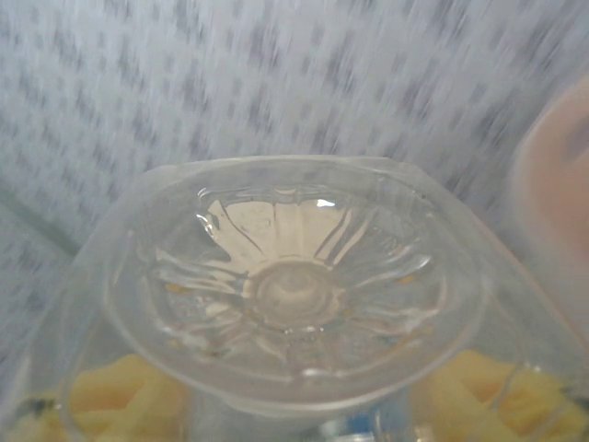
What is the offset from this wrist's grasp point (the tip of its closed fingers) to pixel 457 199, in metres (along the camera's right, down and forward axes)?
(0.206, -0.064, 0.364)

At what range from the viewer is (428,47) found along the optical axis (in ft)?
1.13

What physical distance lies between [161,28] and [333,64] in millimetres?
199

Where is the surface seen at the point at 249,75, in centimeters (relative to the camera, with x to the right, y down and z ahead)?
(-5.3, -16.9, 41.3)

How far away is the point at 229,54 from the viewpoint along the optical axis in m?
0.40

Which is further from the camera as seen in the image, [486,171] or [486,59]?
[486,171]

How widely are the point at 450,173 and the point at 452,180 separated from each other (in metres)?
0.01

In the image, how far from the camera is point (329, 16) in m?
0.35

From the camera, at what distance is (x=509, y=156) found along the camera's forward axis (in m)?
0.40

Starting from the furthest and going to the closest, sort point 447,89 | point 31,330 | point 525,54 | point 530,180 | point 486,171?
1. point 31,330
2. point 486,171
3. point 447,89
4. point 525,54
5. point 530,180

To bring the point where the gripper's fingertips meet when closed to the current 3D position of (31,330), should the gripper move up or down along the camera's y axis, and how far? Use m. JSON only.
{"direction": "down", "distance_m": 0.182}

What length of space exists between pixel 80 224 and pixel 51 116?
0.27 m

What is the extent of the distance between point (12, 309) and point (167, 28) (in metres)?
0.64

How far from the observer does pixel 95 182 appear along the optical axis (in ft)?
2.06

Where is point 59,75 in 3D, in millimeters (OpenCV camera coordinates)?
(-323, -199, 485)

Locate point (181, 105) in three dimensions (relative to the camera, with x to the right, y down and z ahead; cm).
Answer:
(-14.9, -15.1, 46.7)

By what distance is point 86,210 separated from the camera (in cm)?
69.7

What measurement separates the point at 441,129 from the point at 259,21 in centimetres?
22.8

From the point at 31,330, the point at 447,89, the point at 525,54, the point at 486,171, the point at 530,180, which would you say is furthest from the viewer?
the point at 31,330

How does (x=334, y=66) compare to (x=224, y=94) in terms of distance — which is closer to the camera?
(x=334, y=66)

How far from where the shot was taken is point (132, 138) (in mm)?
530

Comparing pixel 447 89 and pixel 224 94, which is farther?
pixel 224 94

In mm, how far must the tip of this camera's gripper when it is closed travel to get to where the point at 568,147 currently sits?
277

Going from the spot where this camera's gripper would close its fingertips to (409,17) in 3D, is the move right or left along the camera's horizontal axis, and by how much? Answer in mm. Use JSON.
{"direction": "right", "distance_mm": 105}

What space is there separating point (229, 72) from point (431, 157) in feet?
0.85

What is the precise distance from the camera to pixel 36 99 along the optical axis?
526 mm

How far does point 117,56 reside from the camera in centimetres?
44.0
